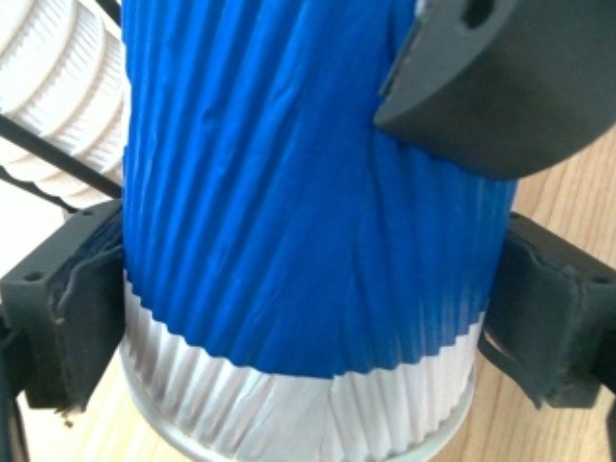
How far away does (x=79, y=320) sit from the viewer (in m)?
0.069

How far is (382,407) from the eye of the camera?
0.069 meters

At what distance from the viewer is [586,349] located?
0.240 ft

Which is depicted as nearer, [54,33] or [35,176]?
[54,33]

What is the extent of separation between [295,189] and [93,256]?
0.146 feet

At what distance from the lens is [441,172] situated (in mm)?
58

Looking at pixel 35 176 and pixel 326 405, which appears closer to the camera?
pixel 326 405

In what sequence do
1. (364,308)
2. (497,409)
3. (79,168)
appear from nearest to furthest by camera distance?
(364,308) → (497,409) → (79,168)

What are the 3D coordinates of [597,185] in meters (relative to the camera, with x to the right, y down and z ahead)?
(0.093, -0.015, 0.143)

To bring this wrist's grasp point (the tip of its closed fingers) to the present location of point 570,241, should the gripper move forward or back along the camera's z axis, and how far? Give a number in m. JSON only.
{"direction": "forward", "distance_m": 0.026}

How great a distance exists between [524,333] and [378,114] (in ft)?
0.184

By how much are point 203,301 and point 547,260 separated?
61mm

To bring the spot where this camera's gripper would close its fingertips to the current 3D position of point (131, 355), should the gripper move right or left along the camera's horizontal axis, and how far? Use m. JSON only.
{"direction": "left", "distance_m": 0.034}

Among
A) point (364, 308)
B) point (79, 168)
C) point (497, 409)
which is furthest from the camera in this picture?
point (79, 168)

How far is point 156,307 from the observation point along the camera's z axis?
0.069 m

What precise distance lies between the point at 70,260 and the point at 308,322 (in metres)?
0.044

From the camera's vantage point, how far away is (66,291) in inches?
2.62

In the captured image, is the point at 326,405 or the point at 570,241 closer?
the point at 326,405

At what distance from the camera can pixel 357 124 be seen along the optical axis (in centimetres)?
5.2

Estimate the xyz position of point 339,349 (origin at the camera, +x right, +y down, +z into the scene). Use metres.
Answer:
(0.005, 0.018, 0.064)

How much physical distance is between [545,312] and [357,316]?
3.8 centimetres

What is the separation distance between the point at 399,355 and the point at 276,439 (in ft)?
0.079

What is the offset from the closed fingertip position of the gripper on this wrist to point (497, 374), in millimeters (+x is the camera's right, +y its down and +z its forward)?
(58, 36, 18)

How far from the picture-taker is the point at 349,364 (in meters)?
0.065

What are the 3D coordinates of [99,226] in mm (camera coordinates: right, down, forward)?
(-44, -1, 84)

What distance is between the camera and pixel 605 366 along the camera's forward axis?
72 millimetres

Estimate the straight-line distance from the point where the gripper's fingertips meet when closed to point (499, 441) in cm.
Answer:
7.9
